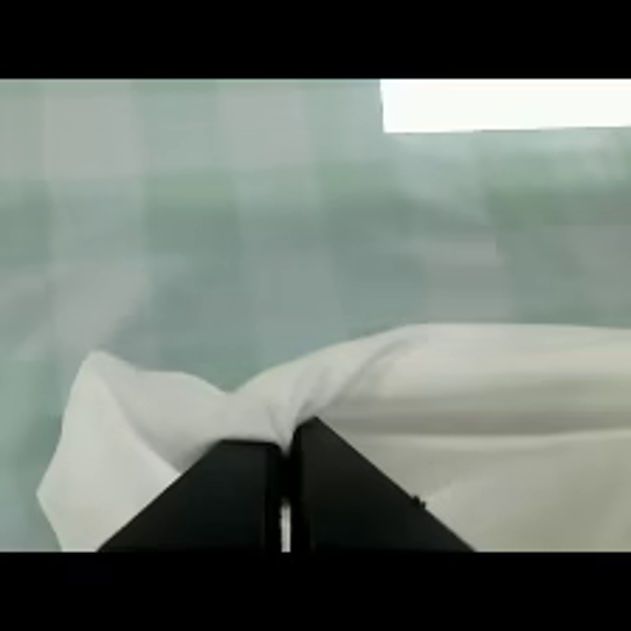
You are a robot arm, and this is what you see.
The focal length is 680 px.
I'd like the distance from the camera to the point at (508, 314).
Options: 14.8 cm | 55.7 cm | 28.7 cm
28.7 cm
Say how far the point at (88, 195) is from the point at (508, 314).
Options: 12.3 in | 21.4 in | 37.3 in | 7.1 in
7.1 in
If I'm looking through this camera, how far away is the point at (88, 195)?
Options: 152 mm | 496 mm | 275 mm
275 mm
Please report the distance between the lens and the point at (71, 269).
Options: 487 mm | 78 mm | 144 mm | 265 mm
265 mm
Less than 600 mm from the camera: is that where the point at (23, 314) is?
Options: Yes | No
Yes
